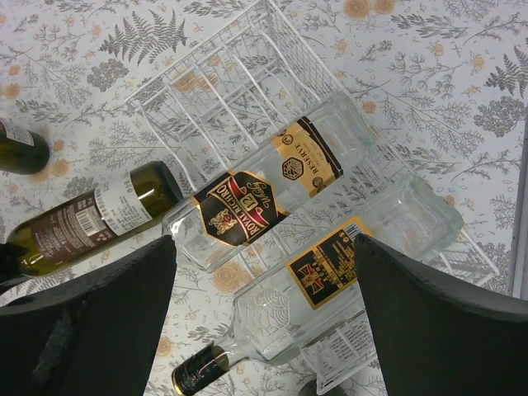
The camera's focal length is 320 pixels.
1. If x-coordinates increased from the right edge toward the left edge, would the brown label near (x=310, y=164) have a lower x-coordinate than the wine bottle near (x=25, y=152)?
Yes.
2. If the brown label near (x=310, y=164) were pushed straight toward the wine bottle near (x=25, y=152), which way would it move from the camera's view, left or right?
Left.
